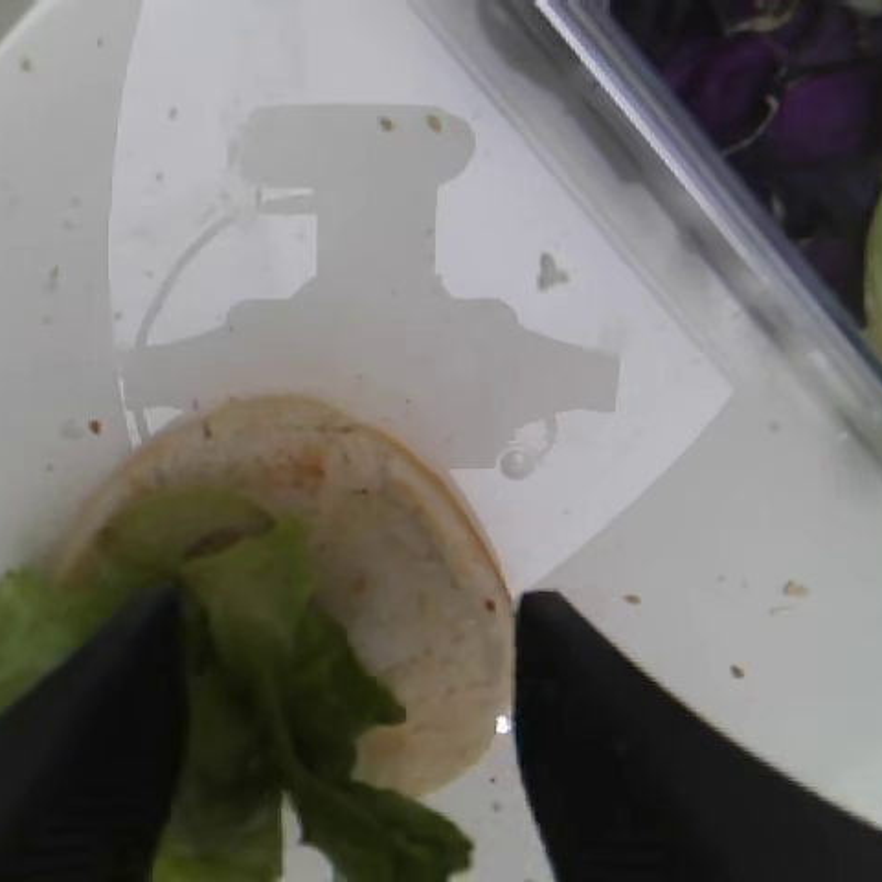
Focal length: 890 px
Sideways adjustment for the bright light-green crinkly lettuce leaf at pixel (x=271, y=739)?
left: 11 mm
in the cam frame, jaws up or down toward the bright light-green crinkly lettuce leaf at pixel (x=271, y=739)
down
